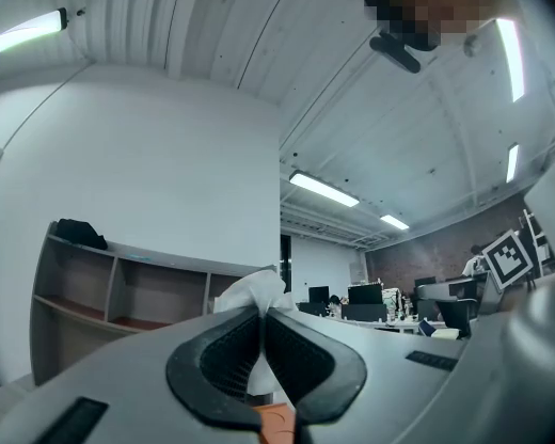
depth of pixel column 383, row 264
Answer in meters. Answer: The camera is 4.487 m from pixel column 383, row 264.
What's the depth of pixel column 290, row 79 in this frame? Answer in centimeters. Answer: About 119.6 cm from the camera.
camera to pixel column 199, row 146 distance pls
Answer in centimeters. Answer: Estimated at 78.4 cm.
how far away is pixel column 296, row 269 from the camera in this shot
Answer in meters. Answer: About 3.835 m from the camera.
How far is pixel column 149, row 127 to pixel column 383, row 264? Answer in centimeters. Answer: I'd say 582.8 cm.
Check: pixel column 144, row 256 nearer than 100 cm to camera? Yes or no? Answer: yes
